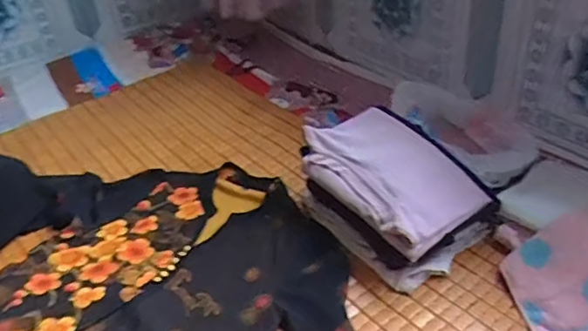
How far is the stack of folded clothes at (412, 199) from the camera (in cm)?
90.5
